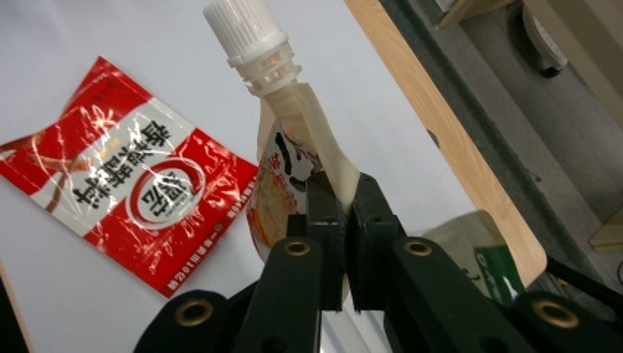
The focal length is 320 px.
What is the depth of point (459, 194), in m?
0.443
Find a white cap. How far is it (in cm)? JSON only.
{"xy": [250, 33], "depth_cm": 8.7}
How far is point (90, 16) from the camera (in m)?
0.374
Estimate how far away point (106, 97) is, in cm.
32.9
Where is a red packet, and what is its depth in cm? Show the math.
Pixel: (122, 169)
Opposite edges: (57, 122), (218, 237)
Apparent size = √((218 − 57)² + (237 − 122)²) = 198 px
Real size ≈ 18.9 cm
Depth = focal length × real size ÷ apparent size = 320 × 18.9 ÷ 198 = 30.5 cm
